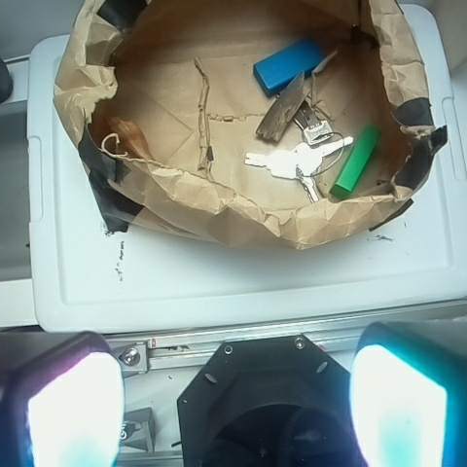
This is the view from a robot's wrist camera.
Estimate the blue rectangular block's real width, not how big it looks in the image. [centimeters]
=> Around 2.7 cm, I'd say.
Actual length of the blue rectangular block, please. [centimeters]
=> It comes to about 6.7 cm.
